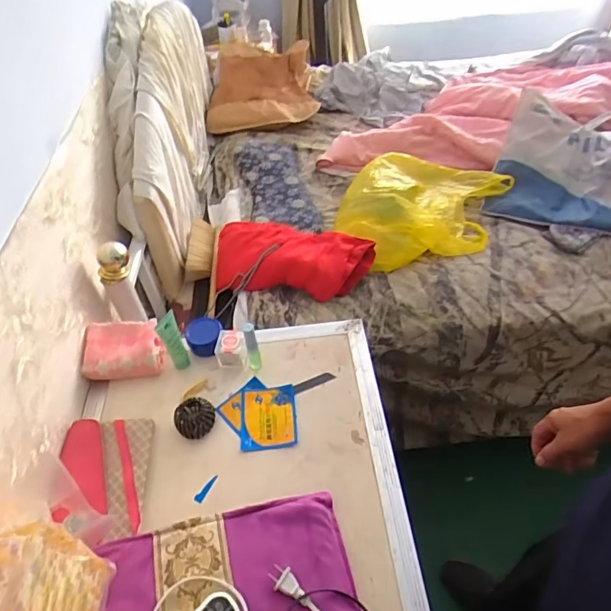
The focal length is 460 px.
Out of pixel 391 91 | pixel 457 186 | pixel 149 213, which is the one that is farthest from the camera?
pixel 391 91

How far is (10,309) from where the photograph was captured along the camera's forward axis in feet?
2.075

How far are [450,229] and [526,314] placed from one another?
0.958 ft

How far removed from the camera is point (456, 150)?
4.878ft

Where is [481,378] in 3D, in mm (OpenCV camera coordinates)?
(471, 196, 1231)

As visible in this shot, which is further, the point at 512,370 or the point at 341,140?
the point at 341,140

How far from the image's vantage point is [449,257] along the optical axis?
1188 mm

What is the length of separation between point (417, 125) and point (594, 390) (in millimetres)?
975

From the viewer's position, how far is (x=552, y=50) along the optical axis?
1.883m

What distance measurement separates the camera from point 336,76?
1.896 metres

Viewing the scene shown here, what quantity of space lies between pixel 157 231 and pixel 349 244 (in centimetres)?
45.4

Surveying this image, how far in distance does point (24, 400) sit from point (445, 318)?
33.63 inches

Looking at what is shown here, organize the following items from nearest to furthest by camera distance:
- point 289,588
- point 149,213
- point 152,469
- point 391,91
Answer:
point 289,588 < point 152,469 < point 149,213 < point 391,91

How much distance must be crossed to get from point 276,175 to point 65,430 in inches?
38.63

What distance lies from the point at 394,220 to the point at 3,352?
882 millimetres

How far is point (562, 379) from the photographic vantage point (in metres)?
1.251

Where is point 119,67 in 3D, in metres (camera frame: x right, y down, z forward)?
(-0.464, -0.595, 1.152)

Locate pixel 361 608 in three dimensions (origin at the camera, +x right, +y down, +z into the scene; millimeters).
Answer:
(67, 364, 553)

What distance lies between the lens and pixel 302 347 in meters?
0.859

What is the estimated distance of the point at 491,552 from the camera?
1.448 m

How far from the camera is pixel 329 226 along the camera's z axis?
1307 mm

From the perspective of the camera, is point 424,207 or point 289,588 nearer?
point 289,588

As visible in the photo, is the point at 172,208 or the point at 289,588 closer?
the point at 289,588
